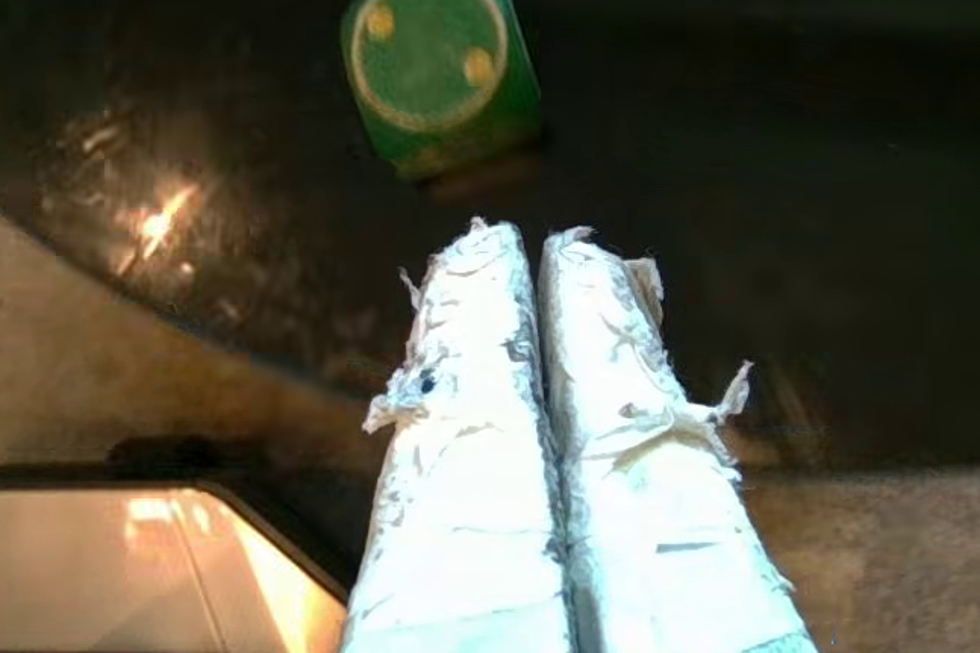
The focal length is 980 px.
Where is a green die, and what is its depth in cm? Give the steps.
Pixel: (433, 41)
Opposite edges: (353, 91), (521, 37)
Size in the image = √((521 − 353)² + (91 − 37)²) = 176 px
True size ≈ 5.0 cm
Depth = focal length × true size / size in the image = 980 × 5.0 / 176 = 27.8 cm
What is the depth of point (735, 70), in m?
0.316
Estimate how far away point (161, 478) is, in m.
0.558
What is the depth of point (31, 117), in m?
0.356
